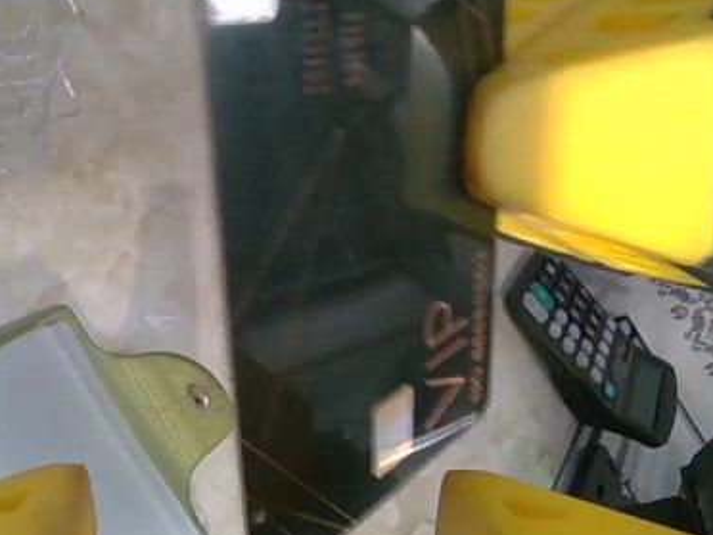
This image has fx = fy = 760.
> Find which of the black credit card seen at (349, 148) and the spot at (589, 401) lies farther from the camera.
the spot at (589, 401)
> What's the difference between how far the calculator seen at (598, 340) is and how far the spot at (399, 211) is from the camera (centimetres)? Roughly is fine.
approx. 49 cm
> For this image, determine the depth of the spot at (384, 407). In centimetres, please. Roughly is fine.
approx. 10 cm
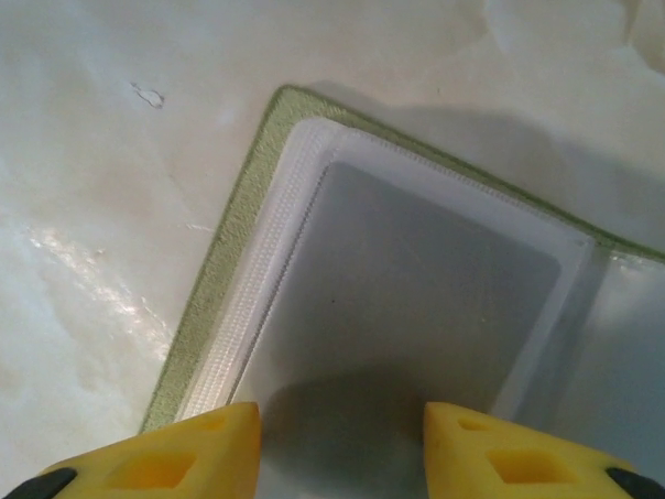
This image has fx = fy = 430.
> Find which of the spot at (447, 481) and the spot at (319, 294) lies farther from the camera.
the spot at (319, 294)
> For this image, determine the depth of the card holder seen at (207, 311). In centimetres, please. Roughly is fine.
approx. 10 cm
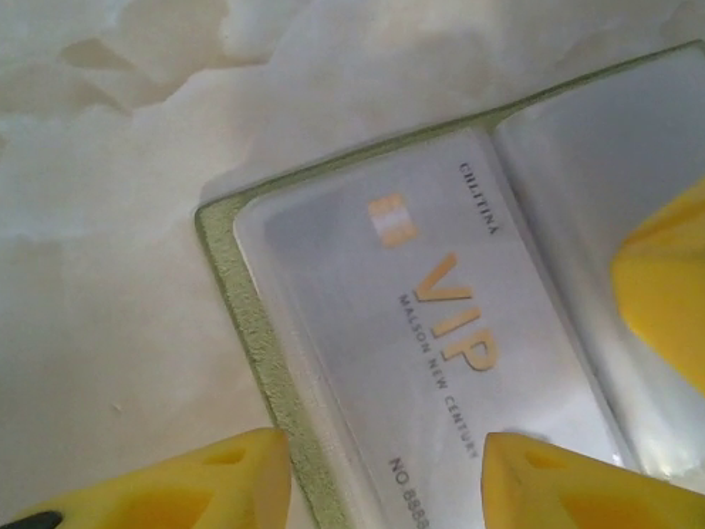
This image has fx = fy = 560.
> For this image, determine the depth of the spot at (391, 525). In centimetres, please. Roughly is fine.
approx. 12 cm
